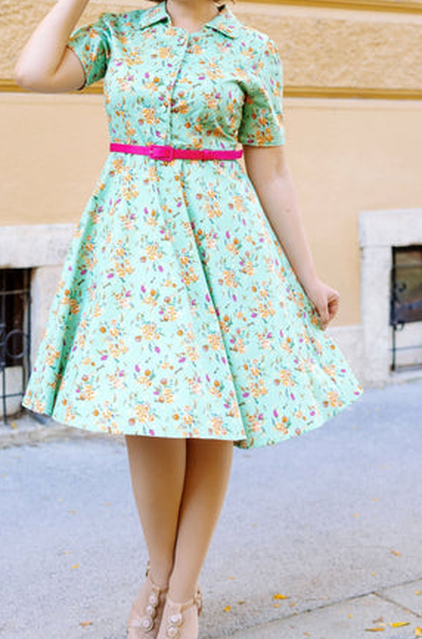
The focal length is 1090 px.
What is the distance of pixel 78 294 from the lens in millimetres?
2659

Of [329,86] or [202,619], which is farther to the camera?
[329,86]

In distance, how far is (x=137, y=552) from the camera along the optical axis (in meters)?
3.50

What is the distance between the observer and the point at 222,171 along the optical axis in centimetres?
264

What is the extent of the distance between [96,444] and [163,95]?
2.42m

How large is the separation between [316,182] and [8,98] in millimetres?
1701

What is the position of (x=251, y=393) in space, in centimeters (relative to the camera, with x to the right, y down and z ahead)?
(10, 18, 261)

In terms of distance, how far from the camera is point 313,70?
5329mm

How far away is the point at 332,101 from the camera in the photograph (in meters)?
5.45

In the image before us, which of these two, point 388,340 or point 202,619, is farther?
point 388,340

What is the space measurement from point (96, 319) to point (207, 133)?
523mm

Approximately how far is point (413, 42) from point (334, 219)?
3.44ft

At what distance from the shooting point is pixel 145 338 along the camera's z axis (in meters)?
2.51

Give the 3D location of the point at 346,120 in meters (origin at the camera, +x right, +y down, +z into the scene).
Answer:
(0.69, -1.01, 5.51)

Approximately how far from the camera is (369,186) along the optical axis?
5.66 m

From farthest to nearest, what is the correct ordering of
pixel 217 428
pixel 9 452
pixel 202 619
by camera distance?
1. pixel 9 452
2. pixel 202 619
3. pixel 217 428

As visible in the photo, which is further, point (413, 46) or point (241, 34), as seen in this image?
point (413, 46)

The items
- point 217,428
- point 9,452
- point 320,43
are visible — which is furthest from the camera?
point 320,43

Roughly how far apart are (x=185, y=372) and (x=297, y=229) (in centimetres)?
55

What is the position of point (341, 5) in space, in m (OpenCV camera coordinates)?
(0.66, -1.59, 5.45)

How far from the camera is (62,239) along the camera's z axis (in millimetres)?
4699

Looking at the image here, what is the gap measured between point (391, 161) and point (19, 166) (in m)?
2.11

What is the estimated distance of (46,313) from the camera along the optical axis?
15.6 feet
